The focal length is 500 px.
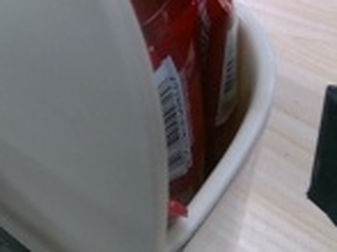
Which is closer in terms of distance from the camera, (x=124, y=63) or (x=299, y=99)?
(x=124, y=63)

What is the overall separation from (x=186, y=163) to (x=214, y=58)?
2.6 cm

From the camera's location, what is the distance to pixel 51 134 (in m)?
0.077

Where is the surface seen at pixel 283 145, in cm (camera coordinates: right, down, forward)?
(5.6, 0.9, 26.8)

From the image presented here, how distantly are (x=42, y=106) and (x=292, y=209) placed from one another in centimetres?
19.3

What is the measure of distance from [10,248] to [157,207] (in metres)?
0.059

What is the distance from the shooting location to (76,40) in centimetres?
6.0

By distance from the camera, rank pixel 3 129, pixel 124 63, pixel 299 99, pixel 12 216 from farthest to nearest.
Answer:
1. pixel 299 99
2. pixel 12 216
3. pixel 3 129
4. pixel 124 63

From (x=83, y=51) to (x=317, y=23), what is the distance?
0.280 meters

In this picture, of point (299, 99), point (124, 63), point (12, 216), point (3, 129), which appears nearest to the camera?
point (124, 63)

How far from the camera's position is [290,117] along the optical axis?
0.278 metres

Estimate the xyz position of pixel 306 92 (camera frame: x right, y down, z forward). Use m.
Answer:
(0.072, -0.019, 0.287)

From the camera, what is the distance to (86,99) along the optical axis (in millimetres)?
67

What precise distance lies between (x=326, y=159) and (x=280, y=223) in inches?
6.01

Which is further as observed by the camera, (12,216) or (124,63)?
(12,216)

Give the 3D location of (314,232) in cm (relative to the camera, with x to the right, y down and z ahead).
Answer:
(6.3, 4.6, 24.1)

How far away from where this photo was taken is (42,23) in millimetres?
62

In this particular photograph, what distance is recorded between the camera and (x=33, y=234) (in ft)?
0.342

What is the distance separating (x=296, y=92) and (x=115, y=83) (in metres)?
0.238

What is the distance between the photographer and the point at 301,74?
295 mm

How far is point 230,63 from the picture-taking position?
0.378 ft

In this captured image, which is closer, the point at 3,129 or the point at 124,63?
the point at 124,63

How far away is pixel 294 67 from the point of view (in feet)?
0.978
